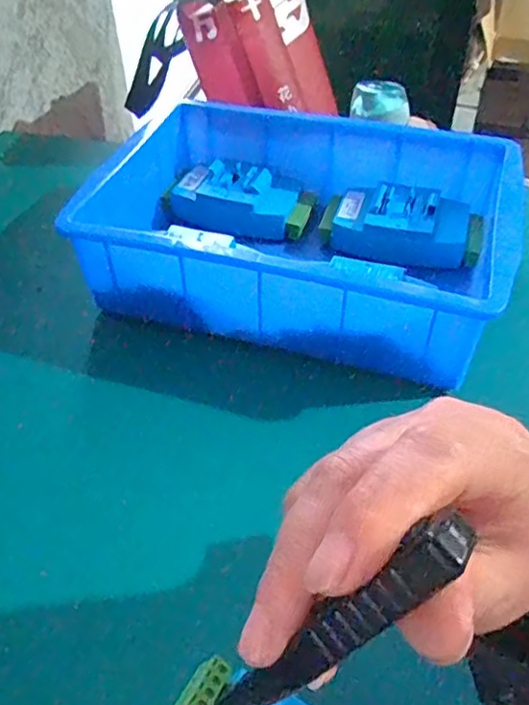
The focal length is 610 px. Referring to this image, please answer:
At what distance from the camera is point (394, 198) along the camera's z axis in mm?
492

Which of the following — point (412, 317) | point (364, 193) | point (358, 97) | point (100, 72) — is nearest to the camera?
point (412, 317)

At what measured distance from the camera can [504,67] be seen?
6.614 ft

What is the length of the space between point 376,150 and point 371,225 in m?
0.070

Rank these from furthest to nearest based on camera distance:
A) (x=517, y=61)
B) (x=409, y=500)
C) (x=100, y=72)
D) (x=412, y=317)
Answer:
1. (x=517, y=61)
2. (x=100, y=72)
3. (x=412, y=317)
4. (x=409, y=500)

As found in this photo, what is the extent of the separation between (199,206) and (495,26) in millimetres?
1868

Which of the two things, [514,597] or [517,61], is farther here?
[517,61]

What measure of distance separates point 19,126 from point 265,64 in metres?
0.356

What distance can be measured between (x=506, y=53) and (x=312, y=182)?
1819 millimetres

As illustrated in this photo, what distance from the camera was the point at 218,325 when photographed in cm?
42.5

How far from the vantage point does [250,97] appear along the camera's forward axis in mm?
570

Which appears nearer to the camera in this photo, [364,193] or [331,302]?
[331,302]

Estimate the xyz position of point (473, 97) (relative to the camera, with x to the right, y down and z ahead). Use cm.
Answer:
(78.4, -95.6, 228.1)

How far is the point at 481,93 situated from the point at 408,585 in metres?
2.437

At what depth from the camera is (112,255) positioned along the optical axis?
0.406 metres

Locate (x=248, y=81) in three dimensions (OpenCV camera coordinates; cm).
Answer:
(-1.5, -25.1, 56.2)

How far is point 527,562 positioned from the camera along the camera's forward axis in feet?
0.593

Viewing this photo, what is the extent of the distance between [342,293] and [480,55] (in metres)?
2.144

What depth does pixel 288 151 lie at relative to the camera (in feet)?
1.678

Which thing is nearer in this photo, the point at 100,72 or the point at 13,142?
the point at 13,142

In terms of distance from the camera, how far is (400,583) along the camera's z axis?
5.22 inches

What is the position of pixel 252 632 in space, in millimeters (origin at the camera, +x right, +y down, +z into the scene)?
(-3, 71, 154)

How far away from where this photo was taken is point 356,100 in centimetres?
69.6
